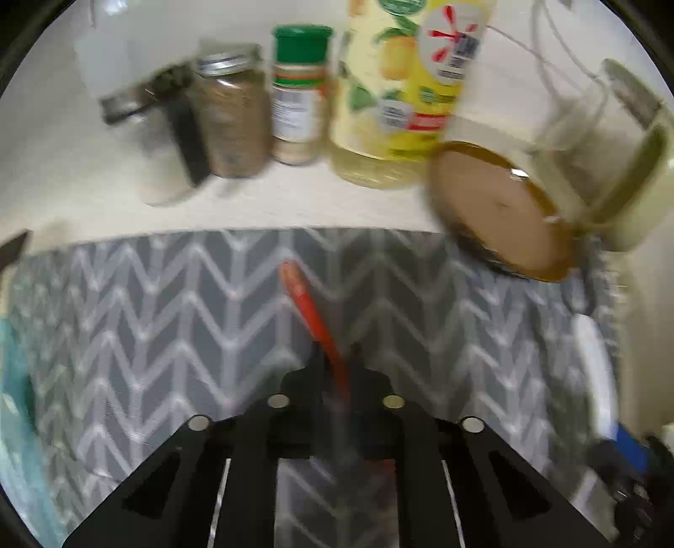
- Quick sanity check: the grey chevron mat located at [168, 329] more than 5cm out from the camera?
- Yes.
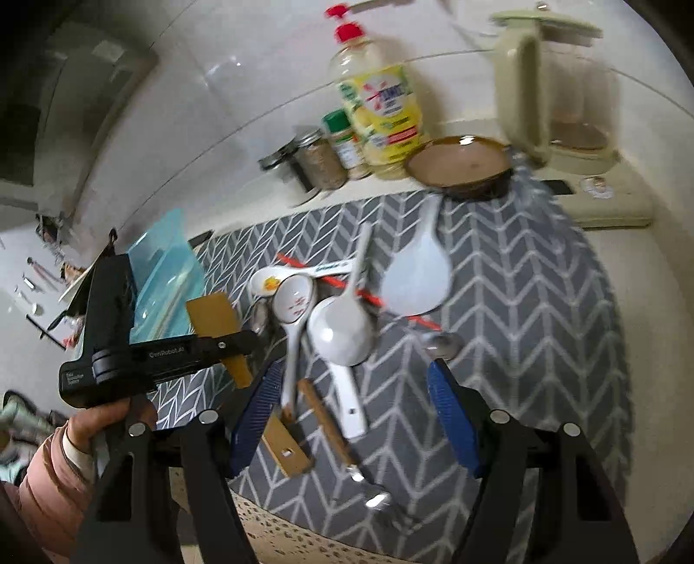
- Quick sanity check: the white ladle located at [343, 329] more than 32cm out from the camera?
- No.
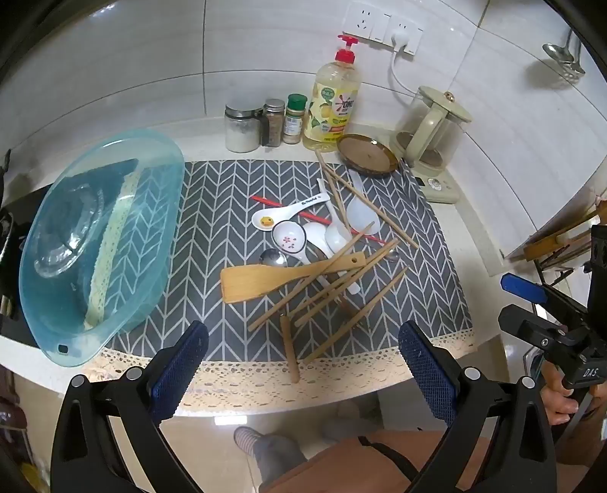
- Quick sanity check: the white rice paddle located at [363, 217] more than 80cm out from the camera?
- No.
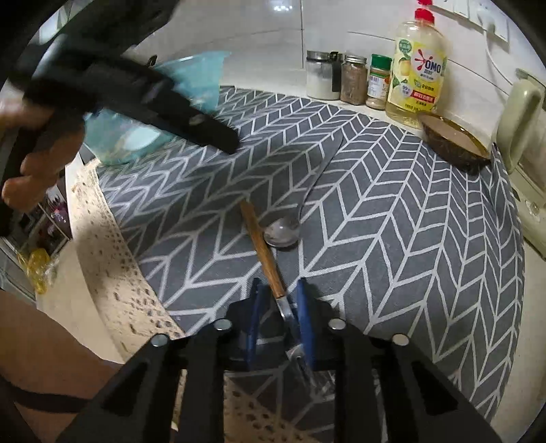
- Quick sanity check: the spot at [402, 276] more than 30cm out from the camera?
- No.
